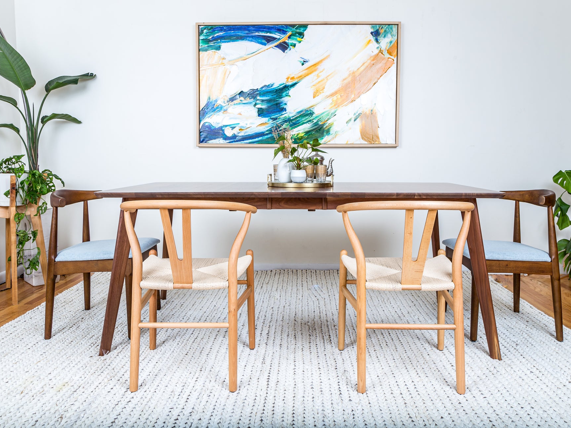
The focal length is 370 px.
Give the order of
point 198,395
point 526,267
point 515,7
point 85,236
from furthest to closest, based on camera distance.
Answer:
1. point 515,7
2. point 85,236
3. point 526,267
4. point 198,395

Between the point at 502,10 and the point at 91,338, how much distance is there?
12.0 ft

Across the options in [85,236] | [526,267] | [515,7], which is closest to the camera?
[526,267]

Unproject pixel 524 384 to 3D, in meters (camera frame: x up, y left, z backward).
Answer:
(-0.67, -0.95, -1.43)

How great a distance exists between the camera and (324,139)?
3.04m

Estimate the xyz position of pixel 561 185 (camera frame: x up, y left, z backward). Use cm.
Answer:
(22, -207, -271)

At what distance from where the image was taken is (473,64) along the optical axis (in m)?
2.94

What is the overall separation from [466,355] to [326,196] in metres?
0.98

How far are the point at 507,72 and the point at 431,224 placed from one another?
241 centimetres

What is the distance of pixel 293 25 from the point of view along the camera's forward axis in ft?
9.74

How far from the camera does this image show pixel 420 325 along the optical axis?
1305 millimetres

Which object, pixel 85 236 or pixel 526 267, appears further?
pixel 85 236

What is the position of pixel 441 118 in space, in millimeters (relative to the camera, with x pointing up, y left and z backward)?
(786, -1288, -2996)

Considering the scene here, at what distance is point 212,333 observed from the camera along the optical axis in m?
1.93

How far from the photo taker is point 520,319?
2.08 metres

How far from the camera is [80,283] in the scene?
2.82m

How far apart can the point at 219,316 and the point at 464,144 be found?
7.74 ft

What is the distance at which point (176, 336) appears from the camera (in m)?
1.89

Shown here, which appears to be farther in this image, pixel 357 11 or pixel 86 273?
pixel 357 11

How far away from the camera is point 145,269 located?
151cm

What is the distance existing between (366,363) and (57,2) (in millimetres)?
3562

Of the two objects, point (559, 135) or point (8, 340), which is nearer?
point (8, 340)

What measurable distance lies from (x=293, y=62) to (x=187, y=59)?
0.88m
